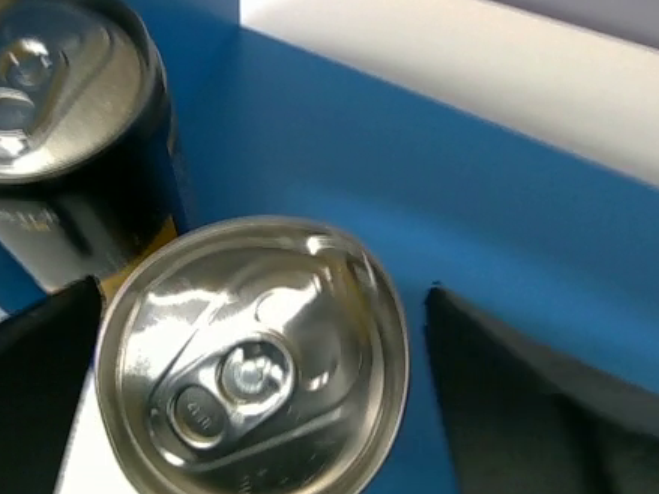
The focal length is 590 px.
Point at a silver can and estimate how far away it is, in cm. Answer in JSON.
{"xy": [254, 356], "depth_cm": 13.0}
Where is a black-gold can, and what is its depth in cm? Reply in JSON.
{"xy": [32, 96], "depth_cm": 12.0}
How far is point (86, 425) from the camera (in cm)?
24.0
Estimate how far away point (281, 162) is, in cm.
29.0
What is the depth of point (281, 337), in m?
0.132
